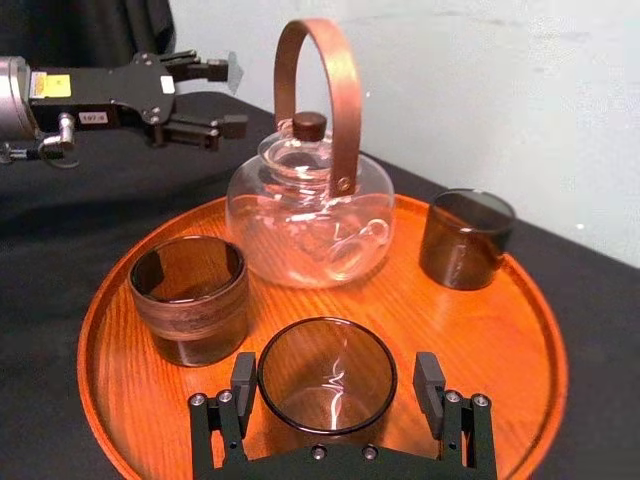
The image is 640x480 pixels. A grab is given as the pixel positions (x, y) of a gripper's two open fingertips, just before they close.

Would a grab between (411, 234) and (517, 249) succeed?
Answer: Yes

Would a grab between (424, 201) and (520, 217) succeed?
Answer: No

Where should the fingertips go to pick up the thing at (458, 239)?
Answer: [[412, 226], [519, 250]]

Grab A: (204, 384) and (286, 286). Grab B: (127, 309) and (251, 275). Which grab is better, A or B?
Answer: B

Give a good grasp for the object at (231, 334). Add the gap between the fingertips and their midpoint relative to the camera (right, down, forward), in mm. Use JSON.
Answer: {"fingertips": [[123, 317], [261, 286]], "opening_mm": 90, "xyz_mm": [-84, 37, 262]}

